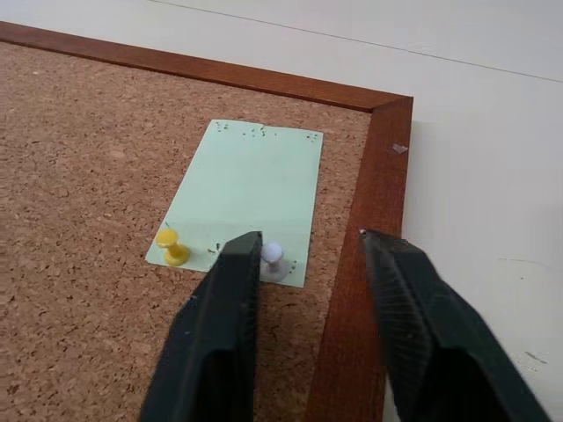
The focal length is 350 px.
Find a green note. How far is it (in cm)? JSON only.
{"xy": [251, 176], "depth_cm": 13.4}
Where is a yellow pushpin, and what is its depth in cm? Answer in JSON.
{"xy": [177, 254], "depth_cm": 10.7}
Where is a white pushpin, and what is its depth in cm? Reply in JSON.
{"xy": [274, 268], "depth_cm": 10.6}
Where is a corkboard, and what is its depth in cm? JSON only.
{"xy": [102, 136], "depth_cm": 14.6}
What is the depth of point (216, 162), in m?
0.139
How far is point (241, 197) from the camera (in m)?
0.128
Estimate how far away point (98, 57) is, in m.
0.186
